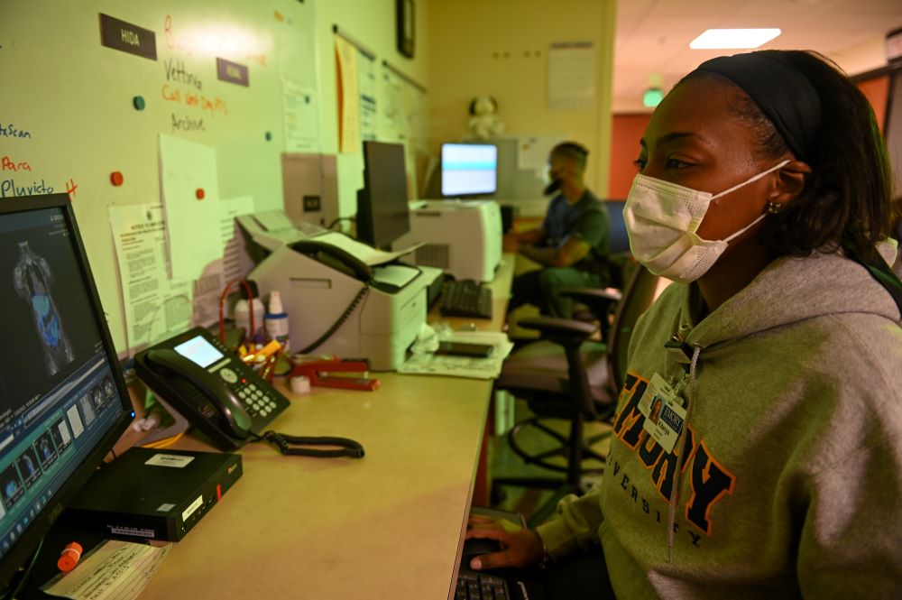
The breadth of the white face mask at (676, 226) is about 153 mm.
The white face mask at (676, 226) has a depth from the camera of 763 mm.
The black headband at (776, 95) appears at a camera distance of 691 mm.
